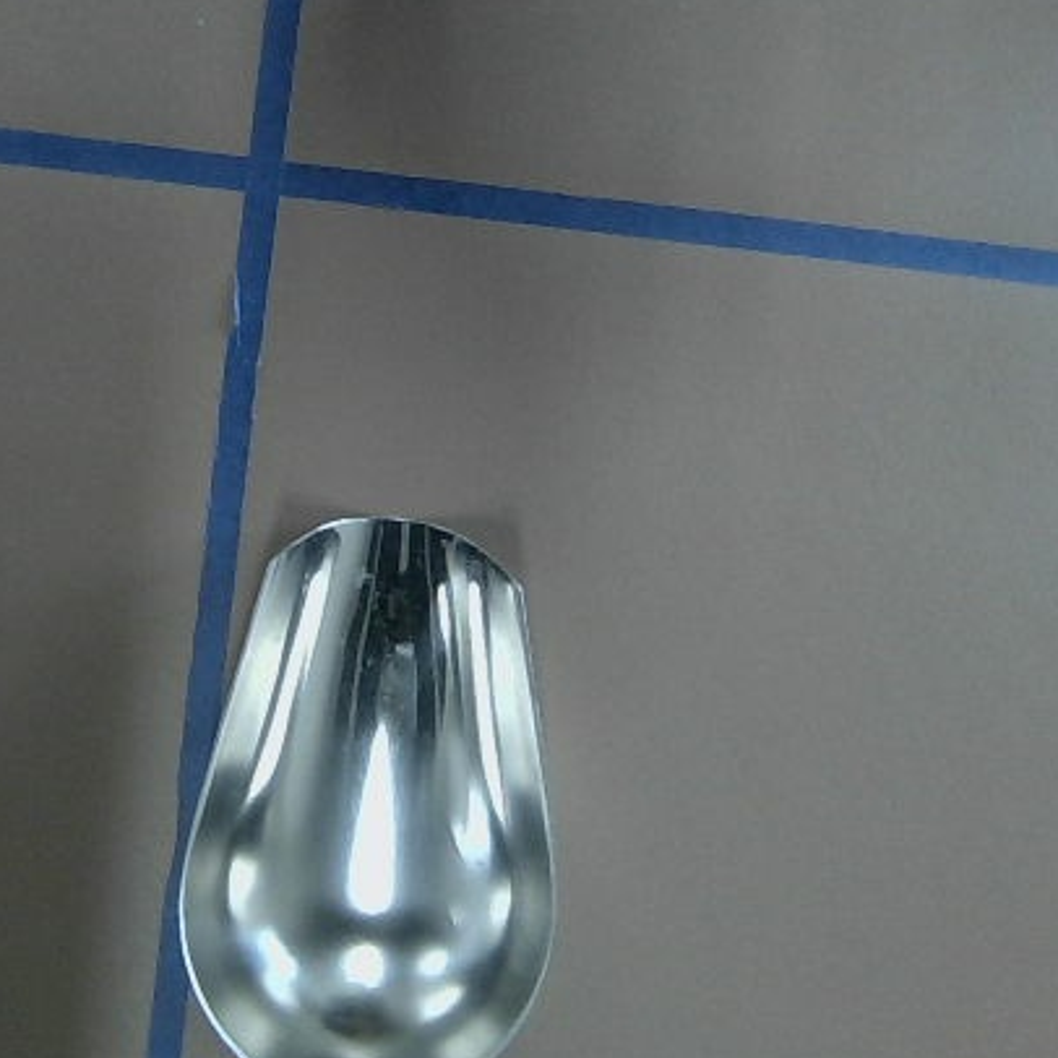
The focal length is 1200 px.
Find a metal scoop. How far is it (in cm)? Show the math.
Location: (371, 861)
Opposite edges: (201, 794), (543, 794)
Size in the image = 543 - 201 = 342 px
Actual size ≈ 9.3 cm
Depth = focal length · actual size / size in the image = 1200 · 9.3 / 342 = 32.6 cm
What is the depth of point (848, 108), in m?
0.351
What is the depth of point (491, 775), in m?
0.329
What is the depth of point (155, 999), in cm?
35.2
